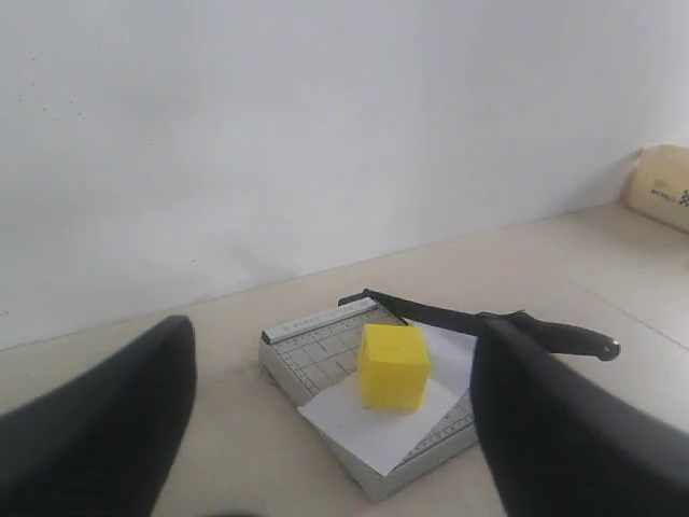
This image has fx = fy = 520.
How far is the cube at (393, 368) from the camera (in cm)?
53.2
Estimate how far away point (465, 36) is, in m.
0.77
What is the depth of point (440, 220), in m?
0.94
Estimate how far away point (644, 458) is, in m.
0.06
